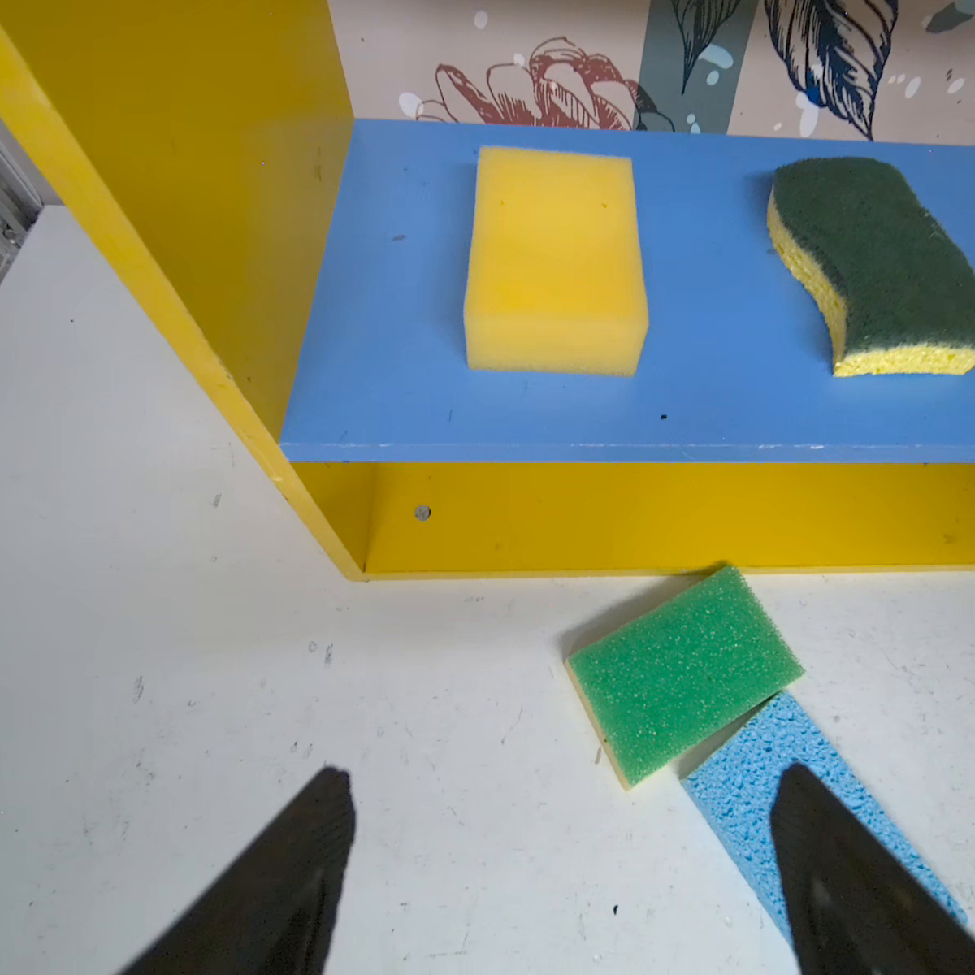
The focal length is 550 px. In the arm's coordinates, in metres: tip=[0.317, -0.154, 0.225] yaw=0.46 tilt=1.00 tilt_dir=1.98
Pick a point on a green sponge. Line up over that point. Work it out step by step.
Green sponge: at (694, 661)
Spot straight below the gripper: (521, 813)
Error right in the image ≈ 0.093 m
Error up in the image ≈ 0.067 m
Image right, in the arm's axes = (cos(yaw), sin(yaw)) = (cos(0.46), sin(0.46)) = (0.896, 0.444)
Image up, in the arm's axes = (-sin(yaw), cos(yaw)) = (-0.444, 0.896)
Move = error right × image right + error up × image up = 0.093 × (0.896, 0.444) + 0.067 × (-0.444, 0.896) = (0.054, 0.101) m
New position = tip + move = (0.317, -0.154) + (0.054, 0.101) = (0.371, -0.053) m
Distance to move = √(0.054² + 0.101²) = 0.115 m
Lined up before moving (within 0.02 m)? 0.115 ≥ 0.02, so no
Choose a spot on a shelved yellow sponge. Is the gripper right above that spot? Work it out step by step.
Shelved yellow sponge: at (553, 299)
Spot straight below the gripper: (521, 813)
Error right in the image ≈ 0.004 m
Error up in the image ≈ 0.157 m
Image right, in the arm's axes = (cos(yaw), sin(yaw)) = (cos(0.46), sin(0.46)) = (0.896, 0.444)
Image up, in the arm's axes = (-sin(yaw), cos(yaw)) = (-0.444, 0.896)
Move = error right × image right + error up × image up = 0.004 × (0.896, 0.444) + 0.157 × (-0.444, 0.896) = (-0.066, 0.142) m
New position = tip + move = (0.317, -0.154) + (-0.066, 0.142) = (0.251, -0.012) m
Distance to move = √((-0.066)² + 0.142²) = 0.157 m
Lined up (within 0.02 m)? 0.157 ≥ 0.02, so no
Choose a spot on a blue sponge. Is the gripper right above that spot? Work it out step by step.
Blue sponge: at (732, 786)
Spot straight below the gripper: (521, 813)
Error right in the image ≈ 0.107 m
Error up in the image ≈ 0.009 m
Image right, in the arm's axes = (cos(yaw), sin(yaw)) = (cos(0.46), sin(0.46)) = (0.896, 0.444)
Image up, in the arm's axes = (-sin(yaw), cos(yaw)) = (-0.444, 0.896)
Move = error right × image right + error up × image up = 0.107 × (0.896, 0.444) + 0.009 × (-0.444, 0.896) = (0.092, 0.056) m
New position = tip + move = (0.317, -0.154) + (0.092, 0.056) = (0.409, -0.098) m
Distance to move = √(0.092² + 0.056²) = 0.108 m
Lined up (within 0.02 m)? 0.108 ≥ 0.02, so no
